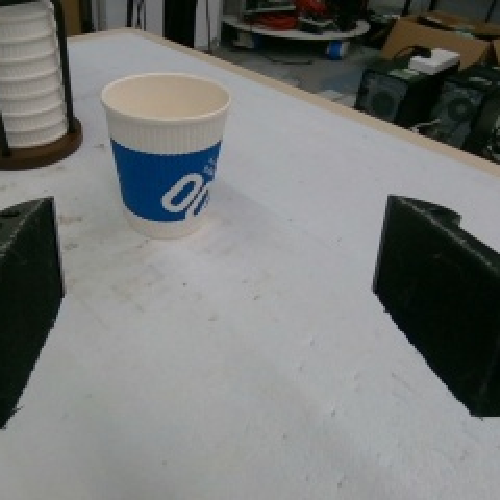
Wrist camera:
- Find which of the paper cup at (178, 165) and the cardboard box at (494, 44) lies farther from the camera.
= cardboard box
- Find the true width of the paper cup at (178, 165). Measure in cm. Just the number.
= 6.4
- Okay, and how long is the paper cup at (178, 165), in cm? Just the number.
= 11.1
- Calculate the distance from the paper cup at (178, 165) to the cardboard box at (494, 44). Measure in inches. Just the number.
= 96.8
